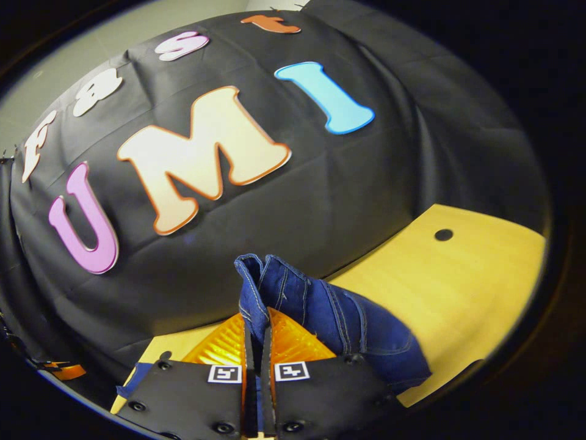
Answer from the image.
1.7 in — is point (239, 352) closer than that to the camera? (Y/N)
N
Estimate the camera's range to point (203, 234).
14.3 in
distance from camera to point (275, 132)?
14.2 in
So how far away from us is point (294, 332) in this picture?
3.5 in
